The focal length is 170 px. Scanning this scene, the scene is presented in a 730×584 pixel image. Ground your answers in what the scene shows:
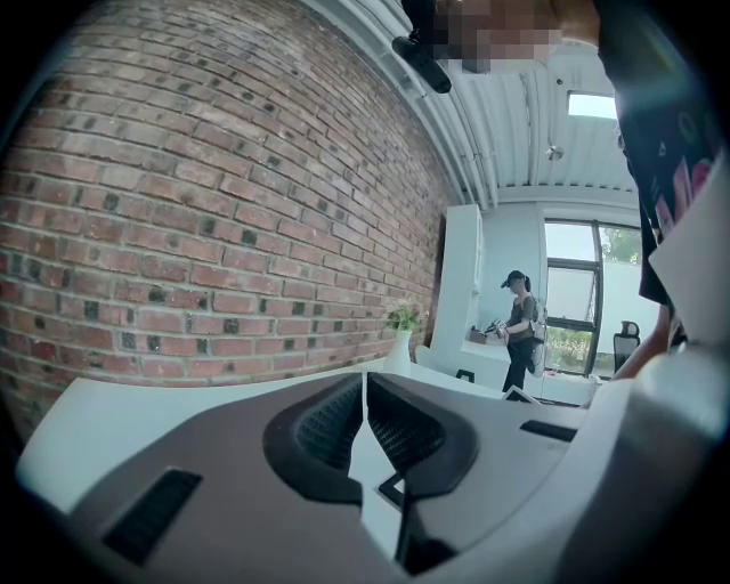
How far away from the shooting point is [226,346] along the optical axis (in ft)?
1.241

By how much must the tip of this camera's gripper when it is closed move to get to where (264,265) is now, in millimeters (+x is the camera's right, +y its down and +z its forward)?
(-291, -122, 333)

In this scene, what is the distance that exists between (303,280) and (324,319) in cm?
17.0

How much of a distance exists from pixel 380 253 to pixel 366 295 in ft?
0.723

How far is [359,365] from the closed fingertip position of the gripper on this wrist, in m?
0.715

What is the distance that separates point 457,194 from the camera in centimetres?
191.9

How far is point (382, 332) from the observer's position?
0.915 metres

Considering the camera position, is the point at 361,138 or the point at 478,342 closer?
the point at 361,138

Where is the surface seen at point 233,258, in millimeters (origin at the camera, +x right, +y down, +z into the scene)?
(-339, -81, 380)

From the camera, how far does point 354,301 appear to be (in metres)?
0.728

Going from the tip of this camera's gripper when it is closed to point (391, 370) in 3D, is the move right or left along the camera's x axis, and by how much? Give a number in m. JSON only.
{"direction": "right", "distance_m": 0.093}

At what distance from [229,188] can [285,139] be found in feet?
0.820

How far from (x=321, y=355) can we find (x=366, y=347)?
0.886ft

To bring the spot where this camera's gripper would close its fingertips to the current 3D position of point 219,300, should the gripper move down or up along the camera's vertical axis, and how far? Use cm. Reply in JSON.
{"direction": "up", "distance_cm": 2.6}

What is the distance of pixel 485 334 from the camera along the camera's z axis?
156.9 cm

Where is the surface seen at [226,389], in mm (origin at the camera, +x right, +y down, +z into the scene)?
(-374, 271, 354)

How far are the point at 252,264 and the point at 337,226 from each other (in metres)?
0.329

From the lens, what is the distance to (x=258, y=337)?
0.445 metres

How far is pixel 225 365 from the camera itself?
1.229 ft

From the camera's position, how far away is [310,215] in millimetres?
533

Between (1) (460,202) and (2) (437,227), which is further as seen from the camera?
(1) (460,202)

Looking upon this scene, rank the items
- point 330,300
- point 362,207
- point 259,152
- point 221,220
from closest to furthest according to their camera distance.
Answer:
point 221,220
point 259,152
point 330,300
point 362,207

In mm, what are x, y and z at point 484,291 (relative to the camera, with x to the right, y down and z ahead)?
(1649, 23, 2113)

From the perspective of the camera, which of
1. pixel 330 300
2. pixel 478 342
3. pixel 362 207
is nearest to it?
pixel 330 300

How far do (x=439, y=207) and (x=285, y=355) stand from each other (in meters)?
1.625

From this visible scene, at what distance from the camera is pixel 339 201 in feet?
2.005

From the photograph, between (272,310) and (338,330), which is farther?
(338,330)
